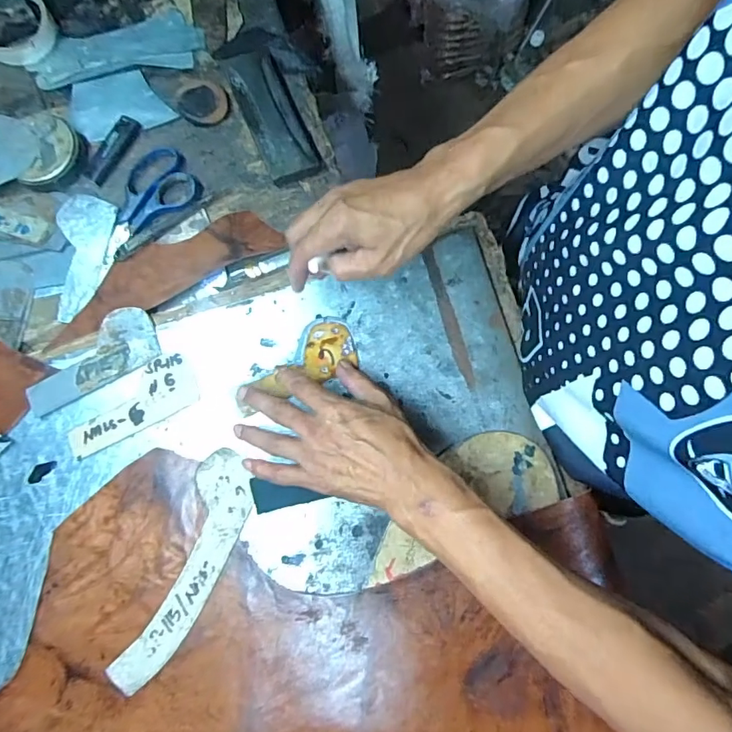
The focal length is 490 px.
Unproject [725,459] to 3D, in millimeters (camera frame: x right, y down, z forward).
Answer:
(160, 41, 216)

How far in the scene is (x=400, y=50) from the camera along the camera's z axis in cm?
144.1

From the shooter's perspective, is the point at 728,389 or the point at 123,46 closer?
the point at 728,389

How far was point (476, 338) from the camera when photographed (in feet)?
1.467

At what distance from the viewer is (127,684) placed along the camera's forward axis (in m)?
0.404

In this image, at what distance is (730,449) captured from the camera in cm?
21.6

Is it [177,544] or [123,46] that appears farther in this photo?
[123,46]

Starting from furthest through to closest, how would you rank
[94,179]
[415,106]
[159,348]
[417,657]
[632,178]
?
[415,106], [94,179], [159,348], [417,657], [632,178]

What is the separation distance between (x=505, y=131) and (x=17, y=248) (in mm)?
478

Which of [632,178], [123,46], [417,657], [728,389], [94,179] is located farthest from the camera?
[123,46]

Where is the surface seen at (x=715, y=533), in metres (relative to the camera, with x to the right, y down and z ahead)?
(0.171, 0.082, 0.238)

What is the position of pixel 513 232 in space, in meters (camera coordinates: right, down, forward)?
(0.171, -0.155, 0.561)

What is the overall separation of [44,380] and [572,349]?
453mm

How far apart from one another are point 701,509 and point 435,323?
0.257m

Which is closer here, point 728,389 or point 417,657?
point 728,389

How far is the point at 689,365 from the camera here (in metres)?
0.234

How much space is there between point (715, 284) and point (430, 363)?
0.813 feet

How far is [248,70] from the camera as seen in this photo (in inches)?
20.51

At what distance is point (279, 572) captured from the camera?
16.68 inches

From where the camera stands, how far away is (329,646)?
0.411m

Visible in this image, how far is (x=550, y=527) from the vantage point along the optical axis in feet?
1.395

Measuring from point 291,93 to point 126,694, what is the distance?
0.595 metres

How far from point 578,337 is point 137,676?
0.440m
